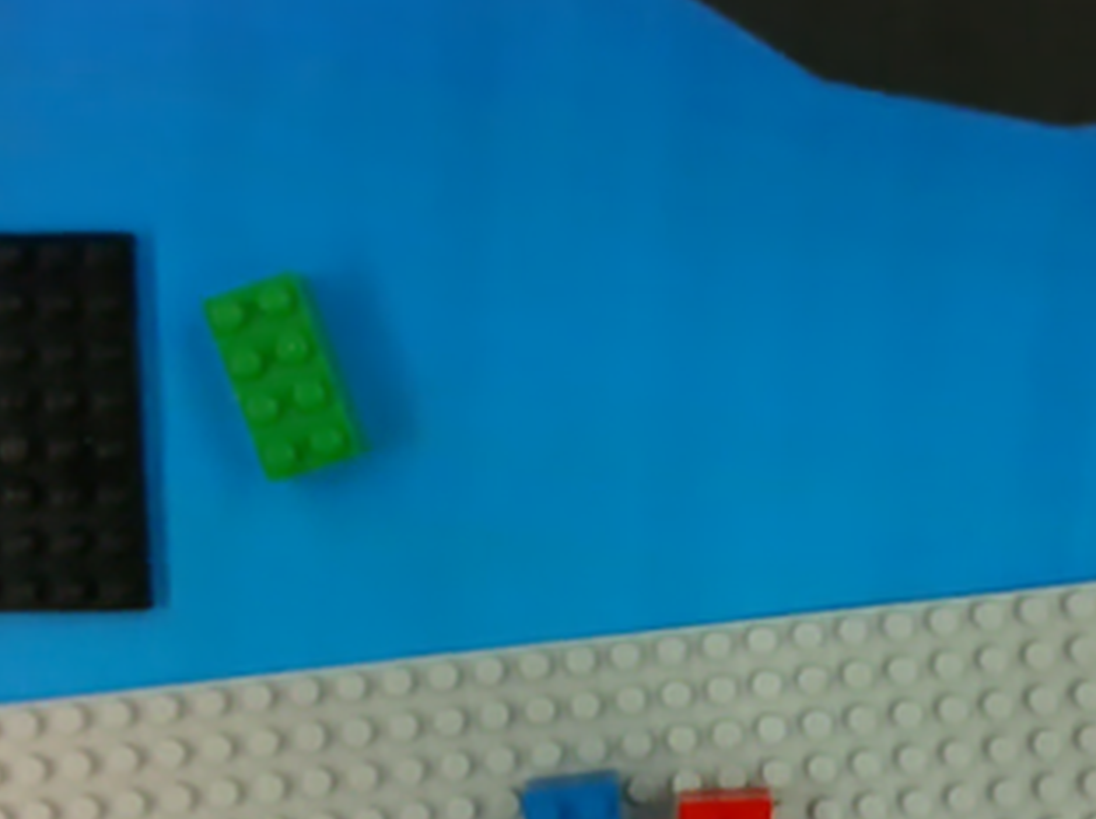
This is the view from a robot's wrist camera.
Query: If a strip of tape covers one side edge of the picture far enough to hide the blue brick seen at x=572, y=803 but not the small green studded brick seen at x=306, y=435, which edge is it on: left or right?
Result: right
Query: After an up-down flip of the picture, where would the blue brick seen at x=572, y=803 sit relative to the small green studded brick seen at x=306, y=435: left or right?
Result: right
